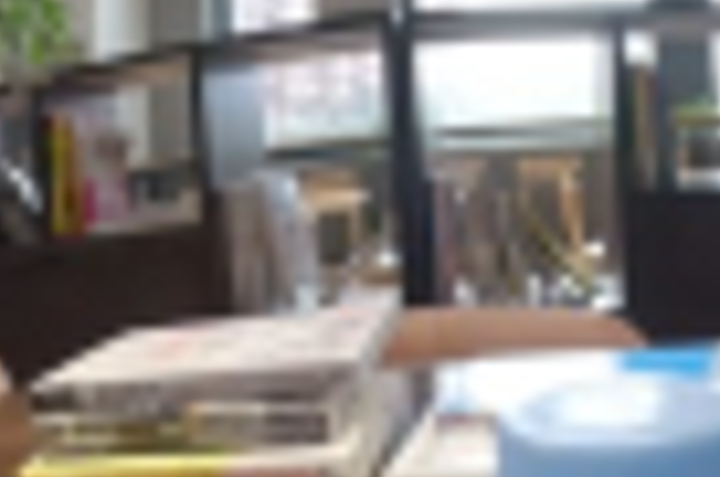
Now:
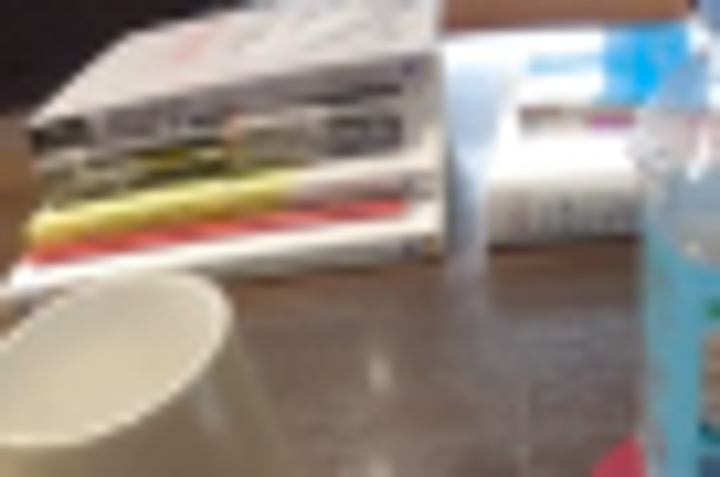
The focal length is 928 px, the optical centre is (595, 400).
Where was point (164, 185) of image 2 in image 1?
[132, 453]
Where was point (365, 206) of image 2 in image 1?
out of view
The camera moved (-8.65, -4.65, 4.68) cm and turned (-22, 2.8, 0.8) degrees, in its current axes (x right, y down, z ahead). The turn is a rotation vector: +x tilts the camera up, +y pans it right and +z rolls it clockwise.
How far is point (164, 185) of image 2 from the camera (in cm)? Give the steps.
Same point in image 1: (132, 453)
Lens distortion: too large to triangulate
Depth ≈ 44.0 cm
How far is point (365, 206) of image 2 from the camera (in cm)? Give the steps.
Same point in image 1: out of view, so can't triangulate
Depth ≈ 43.5 cm
